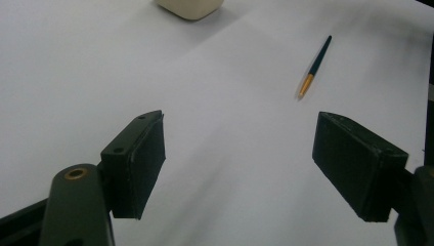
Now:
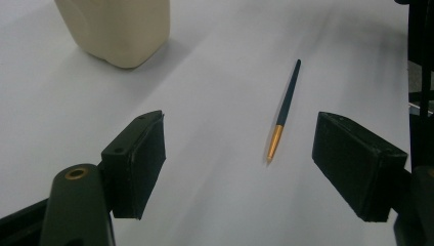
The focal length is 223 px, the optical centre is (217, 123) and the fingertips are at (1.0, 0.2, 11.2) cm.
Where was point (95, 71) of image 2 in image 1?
[163, 19]
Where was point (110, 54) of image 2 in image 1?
[177, 4]
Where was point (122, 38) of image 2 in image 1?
out of view
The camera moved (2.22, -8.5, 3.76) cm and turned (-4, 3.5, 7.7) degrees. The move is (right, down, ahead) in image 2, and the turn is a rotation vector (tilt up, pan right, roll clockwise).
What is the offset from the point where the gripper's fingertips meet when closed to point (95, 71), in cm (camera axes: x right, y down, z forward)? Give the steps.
Same point in image 1: (163, 19)
Lens distortion: small
Without the rotation = (163, 19) rotated by (4, -3.5, -7.7) degrees = (131, 7)
Parallax in y = 7 − 71 = -64 px
Pixels from centre = 7 − 123 = -116 px
Depth = (focal length × move down − pixels from centre × move ahead) / parallax = (223 × (-8.5) − (-116) × 3.76) / (-64) = (-1895.5 − (-436.16)) / (-64) = -1459.34 / (-64) = 22.8 cm
Right of the camera = (x − centre x) × depth / focal length = (95 − 217) × 22.8 / 223 = -12.5 cm
Down from the camera = (y − centre y) × depth / focal length = (71 − 123) × 22.8 / 223 = -5.3 cm
Offset = (right, down, depth) − fingertips = (-12.5, -5.3, 22.8) − (1.0, 0.2, 11.2) = (-13.5, -5.5, 11.6) cm
Between the fingers? no
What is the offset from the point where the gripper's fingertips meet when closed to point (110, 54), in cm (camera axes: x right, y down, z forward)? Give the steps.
Same point in image 1: (177, 4)
Lens distortion: small
Without the rotation = (177, 4) rotated by (4, -3.5, -7.7) degrees = (143, -11)
Parallax in y = -11 − 54 = -65 px
Pixels from centre = -11 − 123 = -134 px
Depth = (focal length × move down − pixels from centre × move ahead) / parallax = (223 × (-8.5) − (-134) × 3.76) / (-65) = (-1895.5 − (-503.84)) / (-65) = -1391.66 / (-65) = 21.4 cm
Right of the camera = (x − centre x) × depth / focal length = (110 − 217) × 21.4 / 223 = -10.3 cm
Down from the camera = (y − centre y) × depth / focal length = (54 − 123) × 21.4 / 223 = -6.6 cm
Offset = (right, down, depth) − fingertips = (-10.3, -6.6, 21.4) − (1.0, 0.2, 11.2) = (-11.3, -6.8, 10.2) cm
Between the fingers? no
